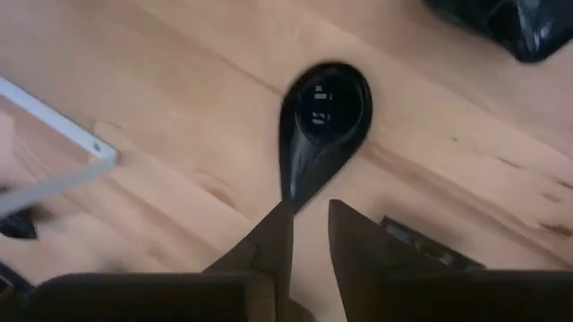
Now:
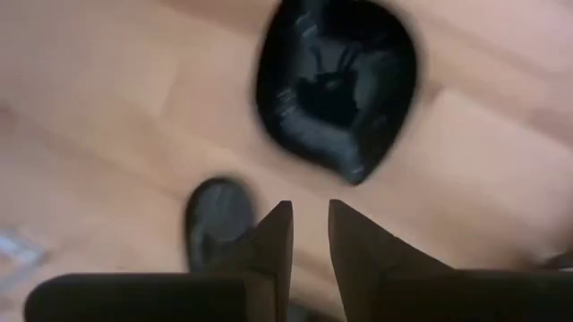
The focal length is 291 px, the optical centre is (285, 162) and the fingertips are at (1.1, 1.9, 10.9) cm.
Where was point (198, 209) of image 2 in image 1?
[297, 104]
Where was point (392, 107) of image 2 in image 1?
out of view
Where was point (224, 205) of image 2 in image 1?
[330, 100]
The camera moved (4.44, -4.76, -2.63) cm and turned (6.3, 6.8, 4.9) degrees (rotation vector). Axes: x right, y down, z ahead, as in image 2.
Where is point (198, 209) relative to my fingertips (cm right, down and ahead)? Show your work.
Same point in image 1: (297, 104)
Lens distortion: small
Without the rotation = (297, 104) rotated by (-6.3, -6.8, -4.9) degrees = (259, 137)
Shift in y = 137 - 209 = -72 px
Pixels from centre = 137 - 162 = -25 px
Depth = (focal length · move down - pixels from centre · move ahead) / shift = (291 · (-4.76) - (-25) · (-2.63)) / (-72) = (-1385.16 - 65.75) / (-72) = -1450.91 / (-72) = 20.2 cm
Right of the camera = (x - centre x) · depth / focal length = (198 - 285) · 20.2 / 291 = -6.0 cm
Down from the camera = (y - centre y) · depth / focal length = (209 - 162) · 20.2 / 291 = 3.3 cm
From the fingertips = (right, down, depth) - fingertips = (-6.0, 3.3, 20.2) - (1.1, 1.9, 10.9) = (-7.1, 1.4, 9.3) cm
Would closing now pinch that exact spot? no
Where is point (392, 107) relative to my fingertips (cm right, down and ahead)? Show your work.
Same point in image 1: out of view, so can't triangulate
Depth ≈ 16.2 cm
Right of the camera = (x - centre x) · depth / focal length = (392 - 285) · 16.2 / 291 = 6.0 cm
Down from the camera = (y - centre y) · depth / focal length = (107 - 162) · 16.2 / 291 = -3.1 cm
From the fingertips = (right, down, depth) - fingertips = (6.0, -3.1, 16.2) - (1.1, 1.9, 10.9) = (4.9, -5.0, 5.3) cm
Would closing now pinch that exact spot? no
